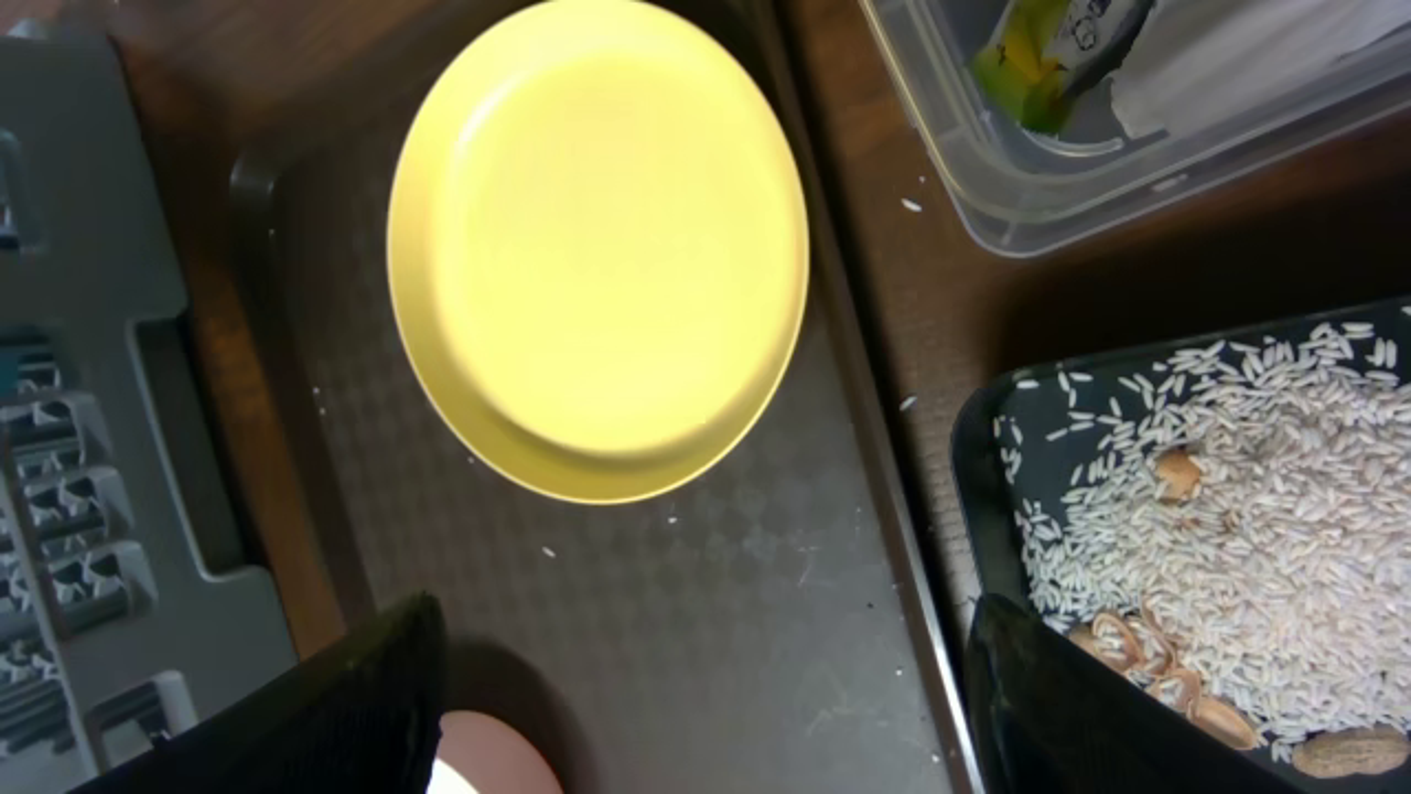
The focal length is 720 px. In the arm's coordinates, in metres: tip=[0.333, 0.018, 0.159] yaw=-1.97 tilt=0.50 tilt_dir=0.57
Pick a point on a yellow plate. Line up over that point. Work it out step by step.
Yellow plate: at (600, 223)
Spot straight below the gripper: (903, 429)
Offset right in the picture ≈ -0.117 m
Offset up in the picture ≈ 0.071 m
Picture right, in the arm's axes = (cos(yaw), sin(yaw)) = (cos(-1.97), sin(-1.97)) = (-0.389, -0.921)
Picture up, in the arm's axes = (-sin(yaw), cos(yaw)) = (0.921, -0.389)
Move = offset right * picture right + offset up * picture up = -0.117 * (-0.389, -0.921) + 0.071 * (0.921, -0.389) = (0.111, 0.080) m
Target = tip + move = (0.333, 0.018) + (0.111, 0.080) = (0.444, 0.098) m
Distance to move = sqrt(0.111^2 + 0.080^2) = 0.137 m
Already lined up (within 0.02 m)? 0.137 >= 0.02, so no
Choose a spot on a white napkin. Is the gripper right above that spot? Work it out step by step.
White napkin: at (1226, 54)
Spot straight below the gripper: (903, 429)
Offset right in the picture ≈ 0.073 m
Offset up in the picture ≈ 0.101 m
Picture right, in the arm's axes = (cos(yaw), sin(yaw)) = (cos(-1.97), sin(-1.97)) = (-0.389, -0.921)
Picture up, in the arm's axes = (-sin(yaw), cos(yaw)) = (0.921, -0.389)
Move = offset right * picture right + offset up * picture up = 0.073 * (-0.389, -0.921) + 0.101 * (0.921, -0.389) = (0.065, -0.107) m
Target = tip + move = (0.333, 0.018) + (0.065, -0.107) = (0.398, -0.089) m
Distance to move = sqrt(0.065^2 + (-0.107)^2) = 0.125 m
Lined up (within 0.02 m)? 0.125 >= 0.02, so no
